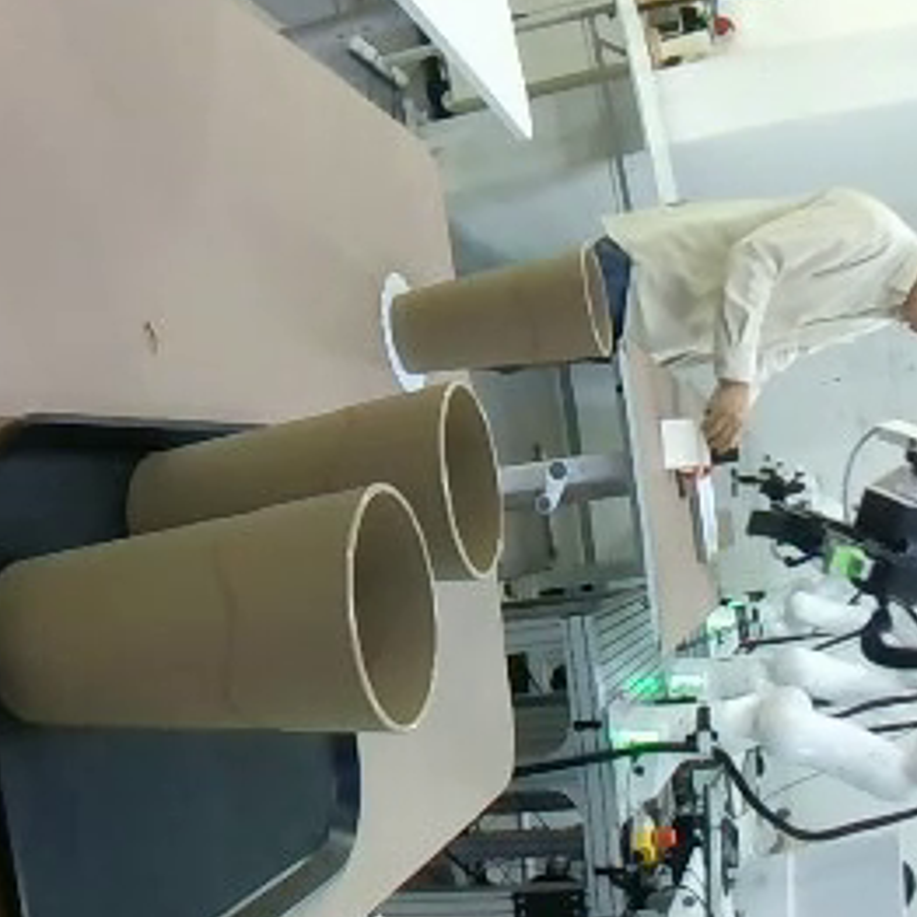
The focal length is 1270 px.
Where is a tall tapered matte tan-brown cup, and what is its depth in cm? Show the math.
Pixel: (285, 617)
Opposite edges: (211, 523), (211, 726)
Apparent size = 726 - 523 = 203 px
Real size ≈ 7.1 cm
Distance from the camera = focal length × real size / apparent size = 1270 × 7.1 / 203 = 44.4 cm
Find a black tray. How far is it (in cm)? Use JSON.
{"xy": [152, 845], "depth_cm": 57.0}
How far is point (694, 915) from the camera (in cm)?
265.2
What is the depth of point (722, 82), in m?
3.89
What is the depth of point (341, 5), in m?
1.49
